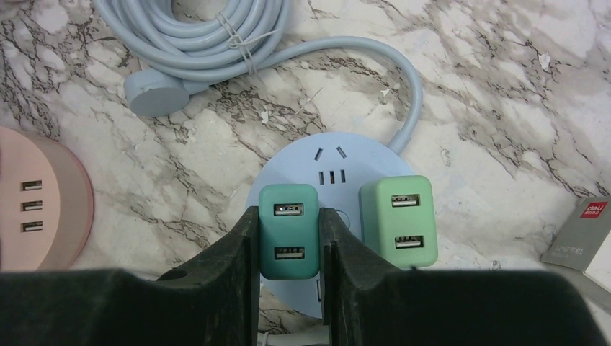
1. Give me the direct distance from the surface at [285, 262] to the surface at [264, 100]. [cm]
12.9 centimetres
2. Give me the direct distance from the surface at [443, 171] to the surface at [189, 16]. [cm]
21.1 centimetres
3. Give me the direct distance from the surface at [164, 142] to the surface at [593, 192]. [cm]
29.7 centimetres
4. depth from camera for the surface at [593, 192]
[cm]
21.2 centimetres
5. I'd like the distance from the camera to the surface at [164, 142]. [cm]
21.4 centimetres
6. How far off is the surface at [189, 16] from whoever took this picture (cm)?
22.4 centimetres
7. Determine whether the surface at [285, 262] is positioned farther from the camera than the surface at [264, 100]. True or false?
false
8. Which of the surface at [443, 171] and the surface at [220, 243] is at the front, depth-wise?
the surface at [220, 243]
